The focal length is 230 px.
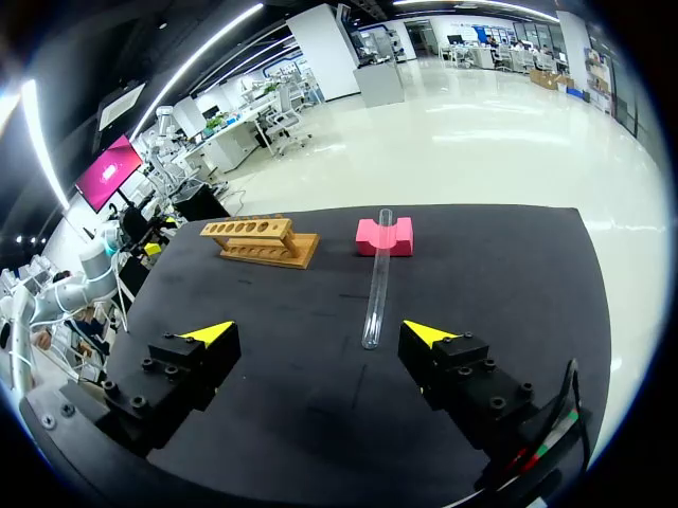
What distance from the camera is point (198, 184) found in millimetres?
2151

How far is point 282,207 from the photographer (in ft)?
6.688

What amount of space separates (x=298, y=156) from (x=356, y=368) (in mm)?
2862

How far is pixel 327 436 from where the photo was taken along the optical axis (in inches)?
7.37

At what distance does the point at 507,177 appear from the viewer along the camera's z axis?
1277 millimetres

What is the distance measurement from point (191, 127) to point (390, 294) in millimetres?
7023

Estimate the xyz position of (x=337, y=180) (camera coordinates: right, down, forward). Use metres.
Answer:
(0.114, -0.610, 2.016)

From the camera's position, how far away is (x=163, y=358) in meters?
0.060

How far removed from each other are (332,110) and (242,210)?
9.320ft

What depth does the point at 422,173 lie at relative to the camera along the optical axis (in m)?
1.662

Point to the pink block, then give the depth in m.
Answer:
(384, 236), 0.318 m

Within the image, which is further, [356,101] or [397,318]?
[356,101]

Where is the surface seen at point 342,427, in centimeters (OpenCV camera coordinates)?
(2.0, 20.5, 19.1)

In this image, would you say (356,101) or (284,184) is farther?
(356,101)

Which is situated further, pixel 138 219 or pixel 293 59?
pixel 293 59

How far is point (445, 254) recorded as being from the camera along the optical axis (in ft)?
0.941

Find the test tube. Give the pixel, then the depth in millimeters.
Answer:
(376, 284), 292 millimeters

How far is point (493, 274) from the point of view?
236 millimetres

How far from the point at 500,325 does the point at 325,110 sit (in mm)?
4688
